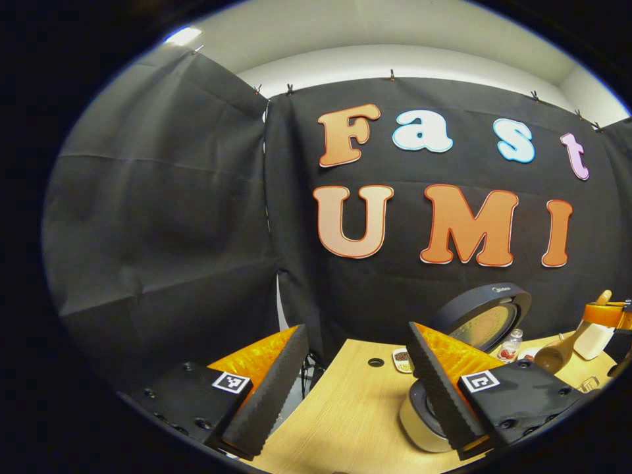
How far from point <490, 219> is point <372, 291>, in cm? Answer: 56 cm
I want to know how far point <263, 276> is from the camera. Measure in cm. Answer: 91 cm
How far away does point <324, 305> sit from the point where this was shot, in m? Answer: 0.99 m
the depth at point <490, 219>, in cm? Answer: 56 cm
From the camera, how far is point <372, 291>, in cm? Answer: 80 cm
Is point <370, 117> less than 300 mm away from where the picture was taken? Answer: no
